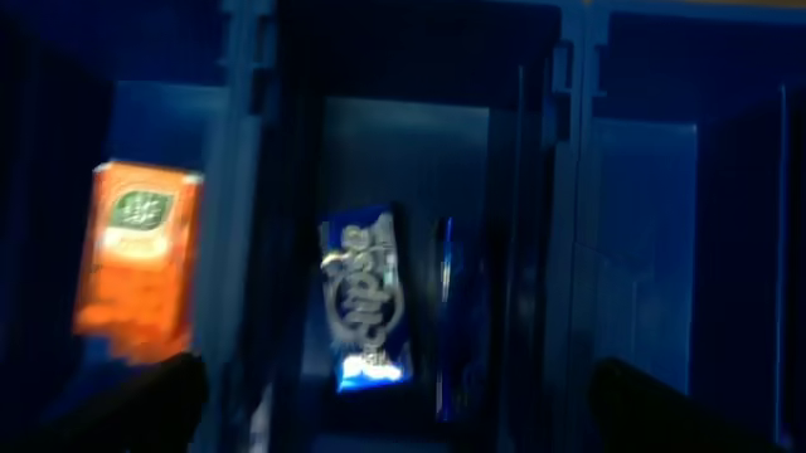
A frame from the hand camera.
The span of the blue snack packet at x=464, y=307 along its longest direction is 0.071 meters.
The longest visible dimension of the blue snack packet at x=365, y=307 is 0.073 meters.
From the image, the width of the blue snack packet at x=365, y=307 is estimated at 0.032 meters.
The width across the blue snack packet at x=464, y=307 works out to 0.020 meters.
